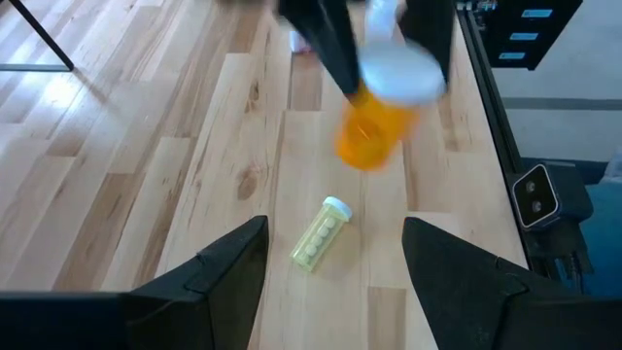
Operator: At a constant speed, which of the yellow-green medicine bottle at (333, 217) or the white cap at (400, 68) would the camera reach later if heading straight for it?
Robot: the yellow-green medicine bottle
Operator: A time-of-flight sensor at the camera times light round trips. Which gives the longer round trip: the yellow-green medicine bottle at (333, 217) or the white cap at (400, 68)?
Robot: the yellow-green medicine bottle
